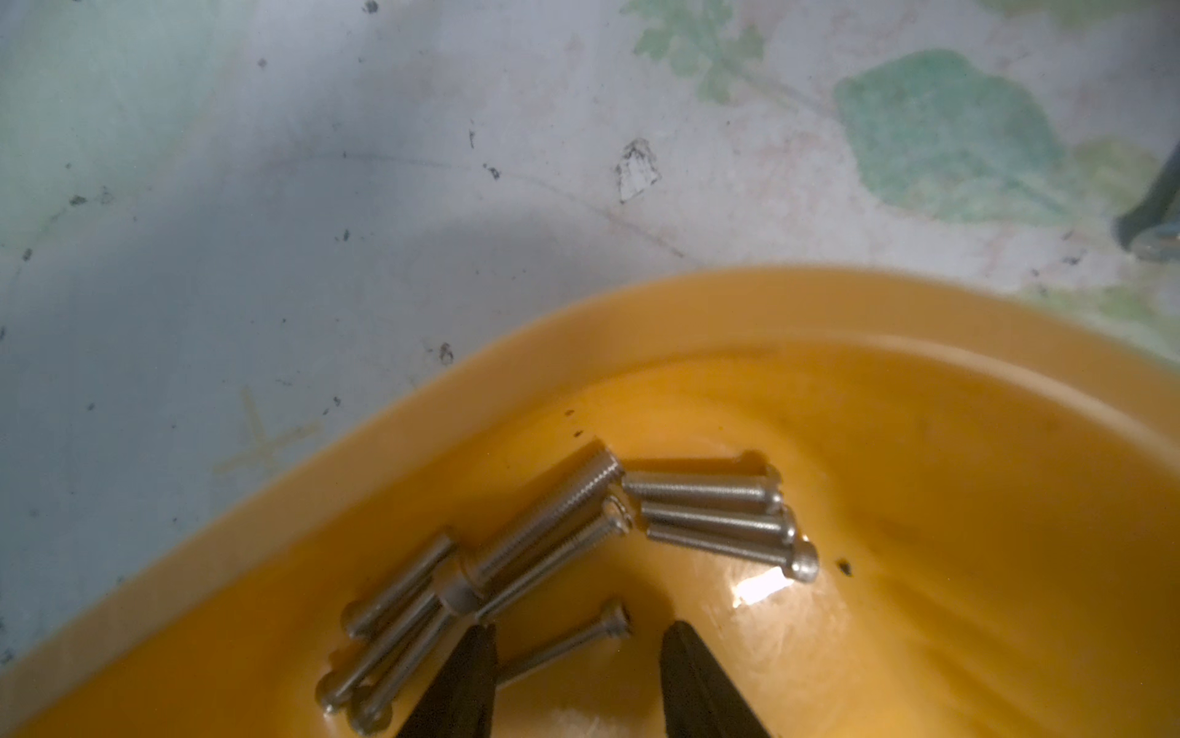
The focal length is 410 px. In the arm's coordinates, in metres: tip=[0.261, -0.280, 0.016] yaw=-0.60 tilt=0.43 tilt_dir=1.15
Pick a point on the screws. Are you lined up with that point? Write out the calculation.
Screws: at (550, 513)
Going straight down, the gripper lands at: (576, 629)
Offset right in the image ≈ -0.005 m
Offset up in the image ≈ 0.027 m
Image right, in the arm's axes = (cos(yaw), sin(yaw)) = (cos(-0.60), sin(-0.60)) = (0.825, -0.565)
Image up, in the arm's axes = (-sin(yaw), cos(yaw)) = (0.565, 0.825)
Move = offset right × image right + offset up × image up = -0.005 × (0.825, -0.565) + 0.027 × (0.565, 0.825) = (0.011, 0.025) m
Target = tip + move = (0.261, -0.280) + (0.011, 0.025) = (0.272, -0.255) m
Distance to move = √(0.011² + 0.025²) = 0.027 m
Lined up (within 0.02 m)? 0.027 ≥ 0.02, so no
